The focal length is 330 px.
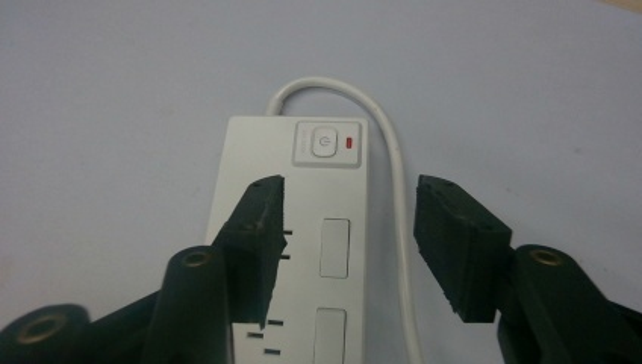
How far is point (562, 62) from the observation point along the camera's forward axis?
21.7 centimetres

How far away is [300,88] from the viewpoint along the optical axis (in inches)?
8.84

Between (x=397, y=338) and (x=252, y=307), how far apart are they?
12.6 cm

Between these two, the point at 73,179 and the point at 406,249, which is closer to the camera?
the point at 406,249

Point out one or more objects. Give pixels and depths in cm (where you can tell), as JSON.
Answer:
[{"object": "small red indicator", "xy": [349, 141], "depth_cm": 18.4}, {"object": "square switch button", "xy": [324, 143], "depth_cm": 18.4}, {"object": "white cord", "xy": [394, 149]}]

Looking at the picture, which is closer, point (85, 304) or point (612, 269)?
point (612, 269)

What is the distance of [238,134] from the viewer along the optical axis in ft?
0.64

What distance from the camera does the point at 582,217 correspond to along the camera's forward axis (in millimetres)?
183

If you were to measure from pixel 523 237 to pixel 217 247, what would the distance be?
0.578 ft

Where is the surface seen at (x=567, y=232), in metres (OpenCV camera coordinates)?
(0.137, 0.028, 0.181)

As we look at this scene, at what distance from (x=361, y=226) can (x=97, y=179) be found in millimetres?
182

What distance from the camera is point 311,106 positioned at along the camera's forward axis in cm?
22.4

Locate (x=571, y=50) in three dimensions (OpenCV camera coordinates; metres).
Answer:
(0.169, -0.088, 0.219)

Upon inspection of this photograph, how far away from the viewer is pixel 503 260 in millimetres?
71

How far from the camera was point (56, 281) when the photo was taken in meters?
0.20

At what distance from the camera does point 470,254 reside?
72 mm

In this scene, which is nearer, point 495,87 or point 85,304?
point 85,304

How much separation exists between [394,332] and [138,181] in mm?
185
